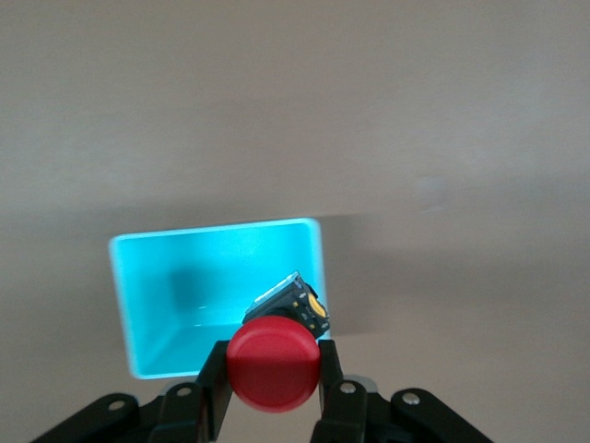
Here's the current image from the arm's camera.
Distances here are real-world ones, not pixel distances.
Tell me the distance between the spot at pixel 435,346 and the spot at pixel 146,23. 0.379 metres
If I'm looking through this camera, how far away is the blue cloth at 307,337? no blue cloth in this image
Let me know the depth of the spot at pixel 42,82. 0.301 metres
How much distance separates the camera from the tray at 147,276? 0.287 metres
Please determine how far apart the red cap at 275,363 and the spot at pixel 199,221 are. 0.203 metres
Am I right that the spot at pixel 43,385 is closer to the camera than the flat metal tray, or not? not in view
